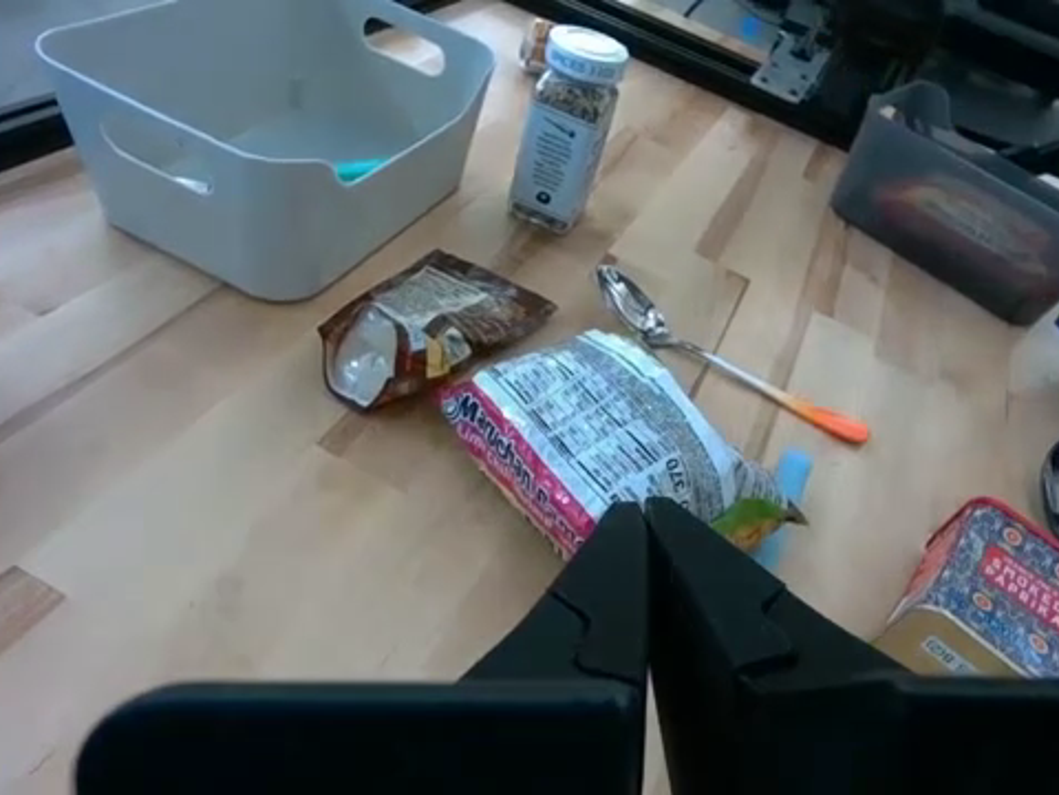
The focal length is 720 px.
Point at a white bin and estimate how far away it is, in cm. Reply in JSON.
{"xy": [226, 96], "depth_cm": 43.4}
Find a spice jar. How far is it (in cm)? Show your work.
Location: (574, 96)
Opposite edges: (529, 119), (606, 139)
Span in the image = √((606 - 529)² + (139 - 119)²) = 80 px
True span ≈ 4.5 cm
Depth = focal length · true span / span in the image = 720 · 4.5 / 80 = 40.5 cm
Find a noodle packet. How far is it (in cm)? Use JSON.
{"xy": [446, 310], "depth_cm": 35.1}
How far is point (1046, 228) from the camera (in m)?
0.469
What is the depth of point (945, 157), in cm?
49.0
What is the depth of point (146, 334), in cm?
31.0
